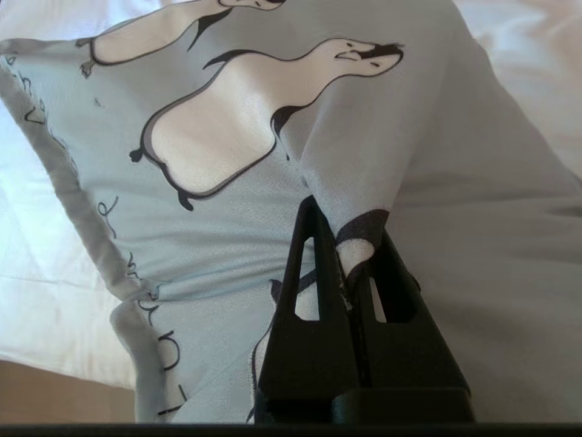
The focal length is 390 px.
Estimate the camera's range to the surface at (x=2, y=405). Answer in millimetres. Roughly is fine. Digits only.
1621

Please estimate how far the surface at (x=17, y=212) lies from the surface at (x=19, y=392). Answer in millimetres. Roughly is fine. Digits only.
1238

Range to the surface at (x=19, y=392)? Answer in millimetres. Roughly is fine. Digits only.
1600

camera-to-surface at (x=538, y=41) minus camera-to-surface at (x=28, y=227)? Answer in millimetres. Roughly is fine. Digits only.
-295

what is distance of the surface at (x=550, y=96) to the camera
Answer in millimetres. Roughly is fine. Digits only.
422

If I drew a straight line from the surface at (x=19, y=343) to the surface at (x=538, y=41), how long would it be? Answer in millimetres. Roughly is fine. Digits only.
897

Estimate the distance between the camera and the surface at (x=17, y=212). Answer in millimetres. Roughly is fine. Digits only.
758

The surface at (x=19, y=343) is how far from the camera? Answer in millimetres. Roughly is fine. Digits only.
689

